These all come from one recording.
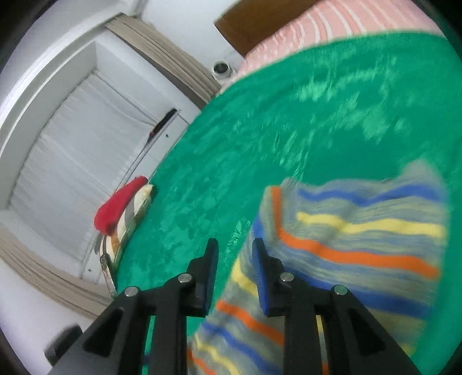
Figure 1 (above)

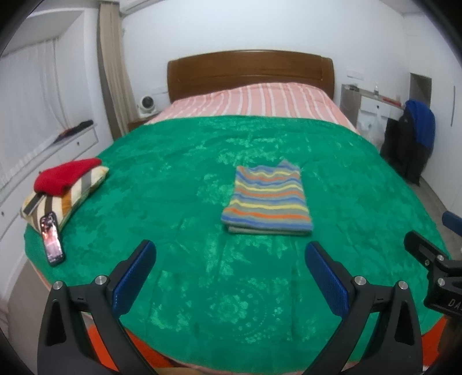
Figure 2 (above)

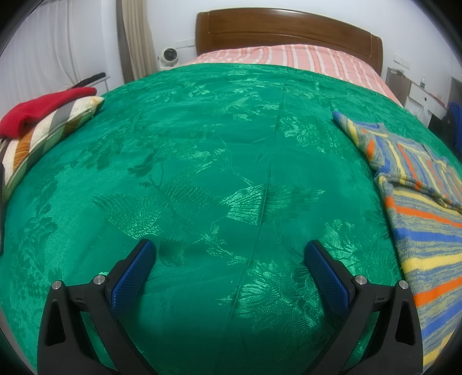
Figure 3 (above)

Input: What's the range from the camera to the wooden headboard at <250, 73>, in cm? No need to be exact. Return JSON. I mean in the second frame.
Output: {"result_cm": 159}
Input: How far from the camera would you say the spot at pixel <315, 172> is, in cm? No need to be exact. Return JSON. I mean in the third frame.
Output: {"result_cm": 15}
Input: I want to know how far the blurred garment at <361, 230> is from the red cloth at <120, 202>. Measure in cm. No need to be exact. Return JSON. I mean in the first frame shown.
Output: {"result_cm": 71}
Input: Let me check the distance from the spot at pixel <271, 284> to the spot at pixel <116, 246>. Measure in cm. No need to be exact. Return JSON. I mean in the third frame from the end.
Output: {"result_cm": 63}
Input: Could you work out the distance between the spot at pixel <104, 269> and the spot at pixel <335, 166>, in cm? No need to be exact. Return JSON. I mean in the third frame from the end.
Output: {"result_cm": 73}
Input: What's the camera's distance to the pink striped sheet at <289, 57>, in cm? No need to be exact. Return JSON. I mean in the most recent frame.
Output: {"result_cm": 103}
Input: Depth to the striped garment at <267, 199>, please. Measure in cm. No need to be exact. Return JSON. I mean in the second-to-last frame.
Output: {"result_cm": 42}
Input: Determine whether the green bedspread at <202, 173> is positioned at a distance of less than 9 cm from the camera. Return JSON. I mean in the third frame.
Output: {"result": false}
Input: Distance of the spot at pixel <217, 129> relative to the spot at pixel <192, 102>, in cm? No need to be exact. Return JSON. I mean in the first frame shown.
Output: {"result_cm": 207}
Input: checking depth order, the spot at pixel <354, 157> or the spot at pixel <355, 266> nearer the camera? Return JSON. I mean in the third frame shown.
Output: {"result": "spot at pixel <355, 266>"}
